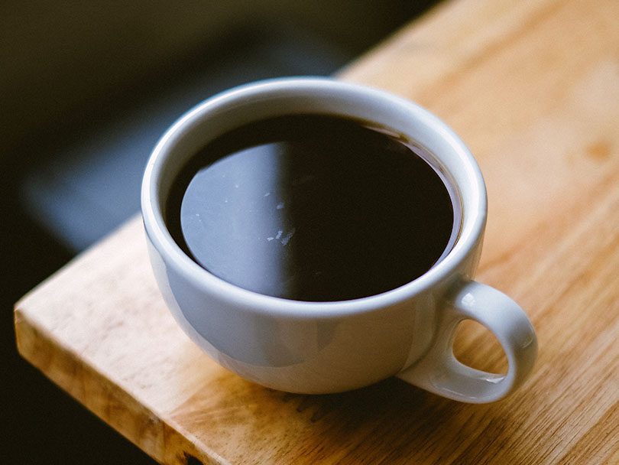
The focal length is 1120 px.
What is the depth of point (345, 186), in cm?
35.1
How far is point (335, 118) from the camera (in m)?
0.37
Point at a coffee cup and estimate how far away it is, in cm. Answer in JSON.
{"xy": [352, 322], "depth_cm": 29.4}
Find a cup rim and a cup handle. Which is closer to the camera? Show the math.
Cup rim: at (306, 307), depth ≈ 29.3 cm
Cup handle: at (464, 375), depth ≈ 32.5 cm
Comparison: 29.3 < 32.5
Closer: cup rim
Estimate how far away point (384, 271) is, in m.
0.32
